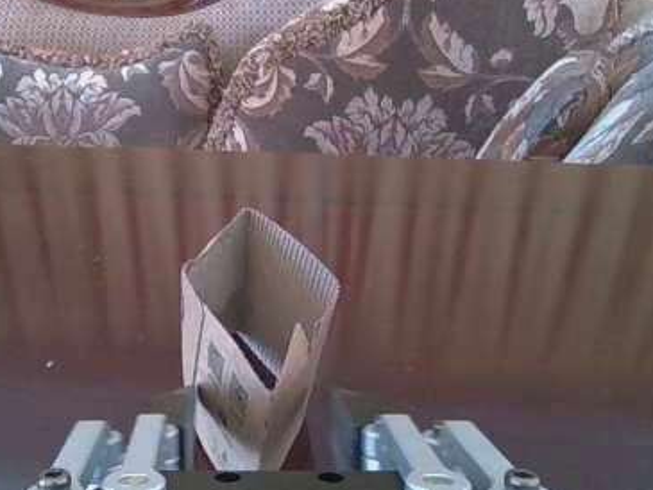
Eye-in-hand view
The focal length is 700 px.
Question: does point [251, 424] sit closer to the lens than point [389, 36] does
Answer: Yes.

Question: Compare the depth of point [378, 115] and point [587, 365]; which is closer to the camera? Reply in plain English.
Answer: Point [378, 115] and point [587, 365] differ in depth, and the closer of them is point [587, 365].

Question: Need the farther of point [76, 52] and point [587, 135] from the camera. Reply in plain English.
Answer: Of point [76, 52] and point [587, 135], the more distant from the viewpoint is point [76, 52].

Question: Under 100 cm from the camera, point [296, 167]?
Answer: Yes.

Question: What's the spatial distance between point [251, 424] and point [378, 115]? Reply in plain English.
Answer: Taking depth into account, point [251, 424] and point [378, 115] are 117.1 cm apart.

